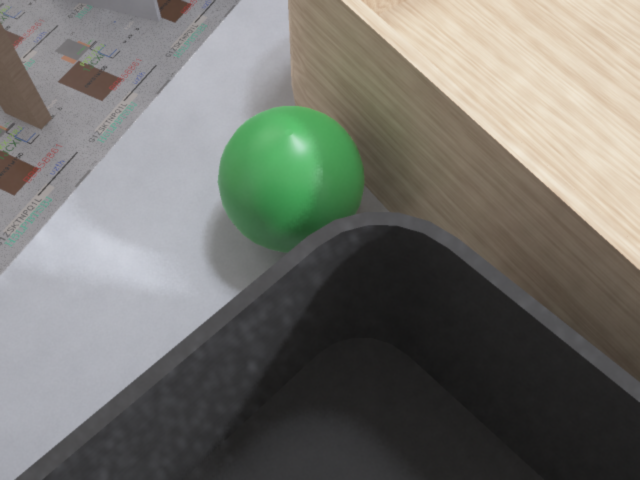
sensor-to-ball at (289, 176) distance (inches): 8.5
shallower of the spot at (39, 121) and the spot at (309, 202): spot at (309, 202)
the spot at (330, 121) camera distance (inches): 9.1
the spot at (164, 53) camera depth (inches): 60.2
